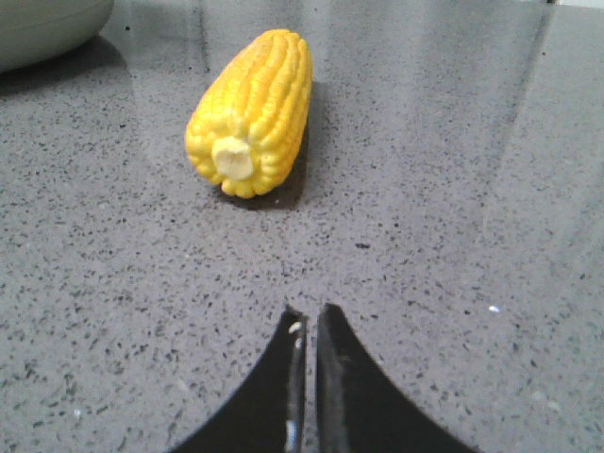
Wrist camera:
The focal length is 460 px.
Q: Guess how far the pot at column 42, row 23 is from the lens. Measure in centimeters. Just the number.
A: 30.2
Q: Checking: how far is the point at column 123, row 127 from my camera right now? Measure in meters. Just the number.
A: 0.272
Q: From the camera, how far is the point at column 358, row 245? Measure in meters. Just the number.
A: 0.199
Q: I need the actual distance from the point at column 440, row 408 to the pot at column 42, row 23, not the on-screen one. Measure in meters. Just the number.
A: 0.322
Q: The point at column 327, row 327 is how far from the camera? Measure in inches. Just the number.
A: 4.0
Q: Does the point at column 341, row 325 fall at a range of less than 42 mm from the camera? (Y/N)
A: N
